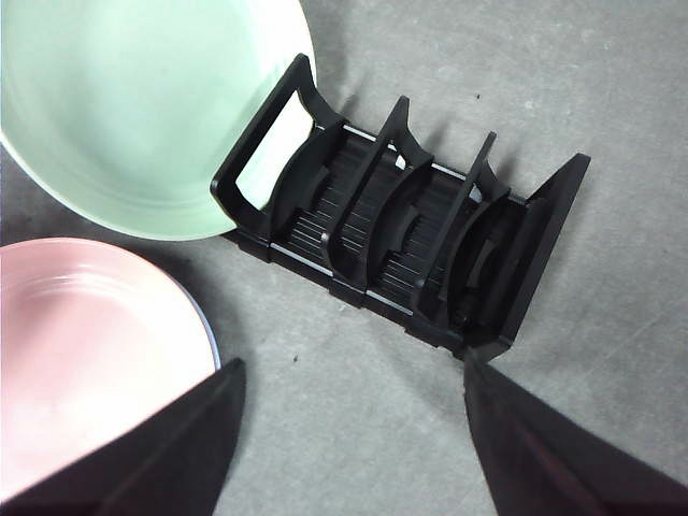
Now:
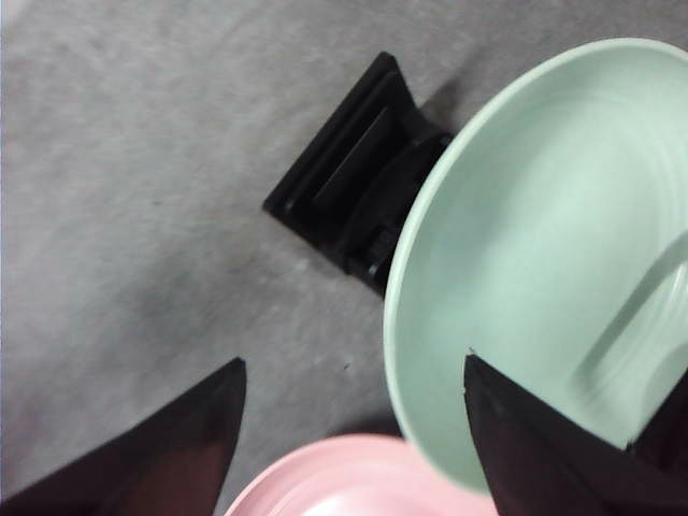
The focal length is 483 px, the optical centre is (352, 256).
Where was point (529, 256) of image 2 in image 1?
[136, 46]
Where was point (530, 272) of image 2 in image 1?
[140, 61]
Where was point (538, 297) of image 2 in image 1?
[153, 85]
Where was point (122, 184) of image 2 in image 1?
out of view
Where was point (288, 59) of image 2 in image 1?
out of view
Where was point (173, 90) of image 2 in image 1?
out of view
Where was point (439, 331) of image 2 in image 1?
[50, 85]
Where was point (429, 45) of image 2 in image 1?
out of view
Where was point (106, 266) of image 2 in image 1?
out of view
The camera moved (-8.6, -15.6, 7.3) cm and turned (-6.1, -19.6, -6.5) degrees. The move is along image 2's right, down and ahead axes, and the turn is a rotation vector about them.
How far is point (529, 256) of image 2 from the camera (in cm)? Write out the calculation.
Match in image 1: (136, 46)
Lens distortion: small
Without the rotation = (136, 46) rotated by (6.1, 19.6, 6.5) degrees = (334, -12)
Parallax in y = -12 - 256 = -268 px
Pixels from centre = -12 - 256 = -268 px
Depth = (focal length × move down - pixels from centre × move ahead) / parallax = (483 × (-15.6) - (-268) × 7.3) / (-268) = (-7534.8 - (-1956.4)) / (-268) = -5578.4 / (-268) = 20.8 cm
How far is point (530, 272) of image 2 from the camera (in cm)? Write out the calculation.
Match in image 1: (140, 61)
Lens distortion: small
Without the rotation = (140, 61) rotated by (6.1, 19.6, 6.5) degrees = (336, 3)
Parallax in y = 3 - 272 = -269 px
Pixels from centre = 3 - 256 = -253 px
Depth = (focal length × move down - pixels from centre × move ahead) / parallax = (483 × (-15.6) - (-253) × 7.3) / (-269) = (-7534.8 - (-1846.9)) / (-269) = -5687.9 / (-269) = 21.1 cm
